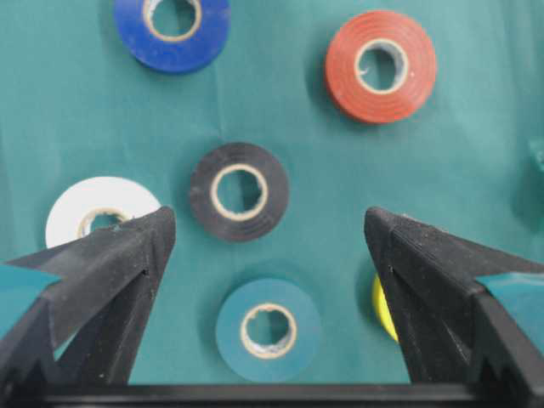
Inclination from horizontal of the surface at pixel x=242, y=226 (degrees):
1
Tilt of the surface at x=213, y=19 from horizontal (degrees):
6
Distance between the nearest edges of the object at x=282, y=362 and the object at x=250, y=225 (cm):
2.8
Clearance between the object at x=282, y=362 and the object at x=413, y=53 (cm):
12.0
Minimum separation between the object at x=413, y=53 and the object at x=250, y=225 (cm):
5.6
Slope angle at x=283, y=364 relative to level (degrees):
3
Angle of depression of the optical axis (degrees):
85
